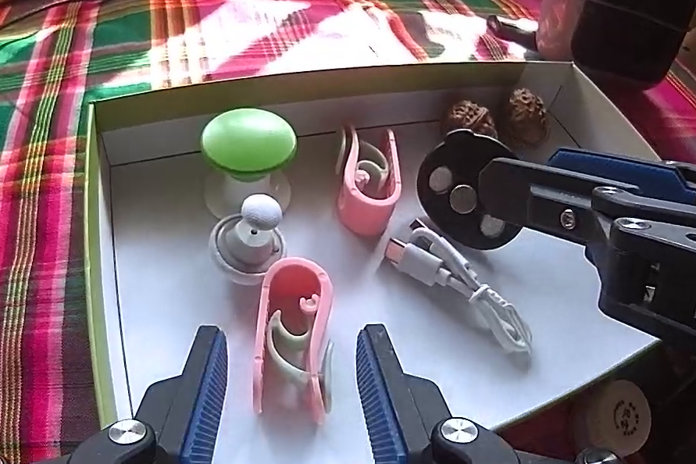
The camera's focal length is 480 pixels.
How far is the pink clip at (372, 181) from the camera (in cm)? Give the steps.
Physical size ≈ 2.3 cm
Opposite edges: (341, 181), (401, 181)
Size in pixels = 401 - 341 = 60 px
Depth = focal length · physical size / size in pixels = 480 · 2.3 / 60 = 18.4 cm
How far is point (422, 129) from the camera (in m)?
0.220
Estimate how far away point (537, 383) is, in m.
0.145
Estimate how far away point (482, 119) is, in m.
0.195
